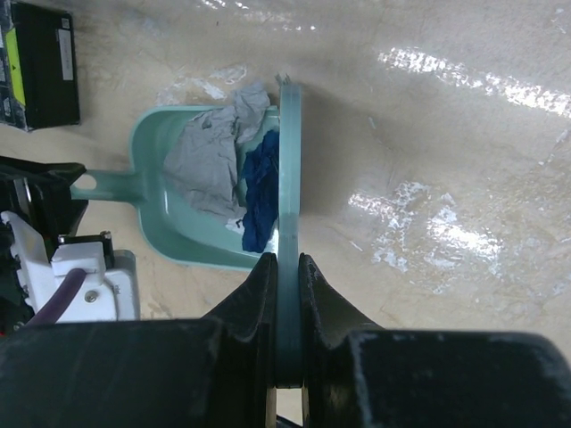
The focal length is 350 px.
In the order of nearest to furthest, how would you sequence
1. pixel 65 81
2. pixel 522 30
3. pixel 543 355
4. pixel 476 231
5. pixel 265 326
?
pixel 543 355
pixel 265 326
pixel 522 30
pixel 476 231
pixel 65 81

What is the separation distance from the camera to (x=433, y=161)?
251mm

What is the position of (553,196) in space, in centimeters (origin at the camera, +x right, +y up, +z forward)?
(17.7, 1.5, 23.5)

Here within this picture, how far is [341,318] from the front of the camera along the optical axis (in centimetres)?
8.3

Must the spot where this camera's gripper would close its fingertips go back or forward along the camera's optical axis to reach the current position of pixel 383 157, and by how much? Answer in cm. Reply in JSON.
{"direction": "forward", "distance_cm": 11.1}

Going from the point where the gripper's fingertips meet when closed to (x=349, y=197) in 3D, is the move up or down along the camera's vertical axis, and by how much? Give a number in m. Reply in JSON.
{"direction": "up", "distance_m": 0.035}

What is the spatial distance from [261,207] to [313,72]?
0.356 feet

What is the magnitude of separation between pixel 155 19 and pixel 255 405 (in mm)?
311

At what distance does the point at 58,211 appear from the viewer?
0.670ft

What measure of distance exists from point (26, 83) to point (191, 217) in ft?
0.55

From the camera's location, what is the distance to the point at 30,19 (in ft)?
0.89

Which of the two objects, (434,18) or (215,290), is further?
(215,290)

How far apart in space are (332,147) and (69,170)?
20.9cm

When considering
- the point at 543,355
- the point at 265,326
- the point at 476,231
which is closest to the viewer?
the point at 543,355

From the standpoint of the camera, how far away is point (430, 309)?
0.948 ft

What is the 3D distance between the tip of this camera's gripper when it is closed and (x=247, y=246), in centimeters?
15.6

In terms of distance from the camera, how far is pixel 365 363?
0.03 m

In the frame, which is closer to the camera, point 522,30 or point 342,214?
point 522,30

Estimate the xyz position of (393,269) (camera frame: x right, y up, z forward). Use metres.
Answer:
(0.082, -0.041, 0.288)

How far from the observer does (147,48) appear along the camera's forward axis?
0.29m

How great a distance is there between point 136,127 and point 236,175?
0.09m

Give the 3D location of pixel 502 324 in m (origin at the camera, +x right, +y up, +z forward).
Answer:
(0.166, -0.083, 0.275)

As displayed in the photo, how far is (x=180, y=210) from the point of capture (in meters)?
0.33

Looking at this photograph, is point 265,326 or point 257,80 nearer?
point 265,326

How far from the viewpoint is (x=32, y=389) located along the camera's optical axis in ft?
0.10

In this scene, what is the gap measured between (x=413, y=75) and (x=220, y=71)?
146 mm

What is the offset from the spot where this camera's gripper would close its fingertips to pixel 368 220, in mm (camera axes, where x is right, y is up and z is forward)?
(62, 17, 131)
